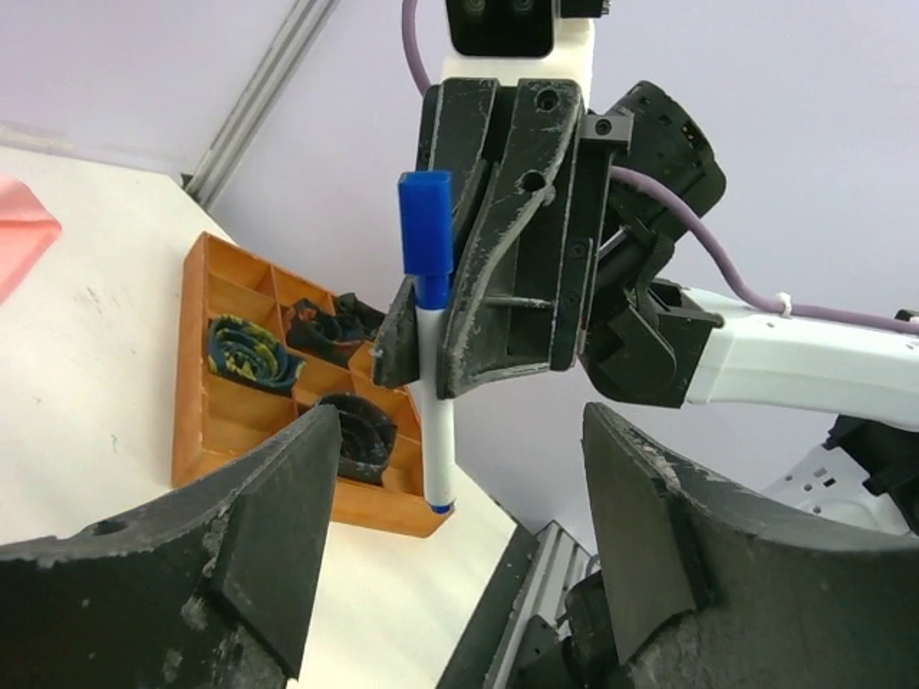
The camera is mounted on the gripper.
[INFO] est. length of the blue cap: 3.3cm
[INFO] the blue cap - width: 1.2cm
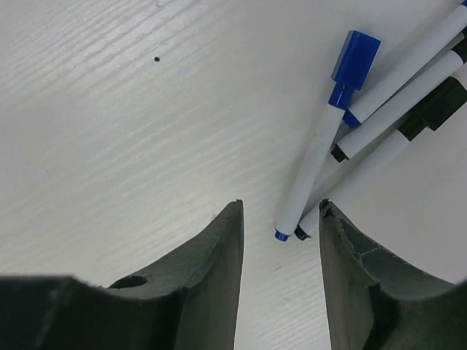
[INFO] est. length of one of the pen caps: 2.3cm
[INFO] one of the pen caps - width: 1.4cm
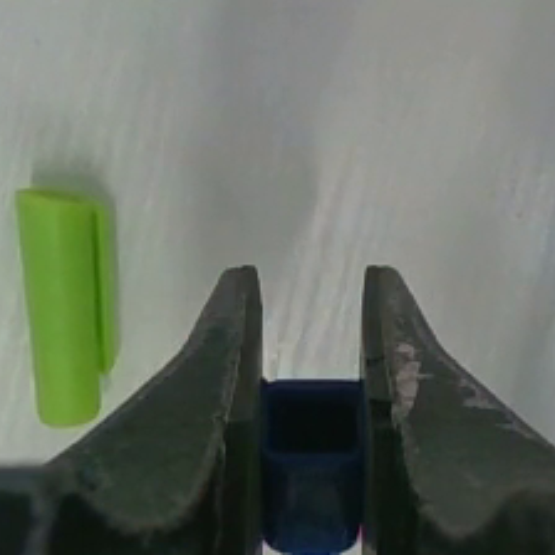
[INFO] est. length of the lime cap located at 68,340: 4.2cm
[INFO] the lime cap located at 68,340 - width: 1.4cm
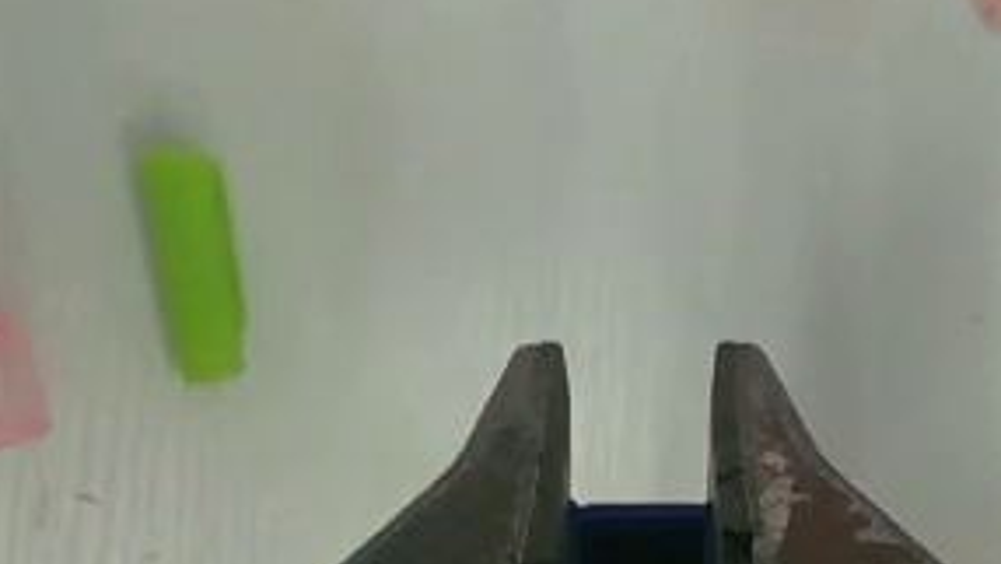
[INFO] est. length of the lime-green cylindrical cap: 4.3cm
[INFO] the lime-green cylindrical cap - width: 1.5cm
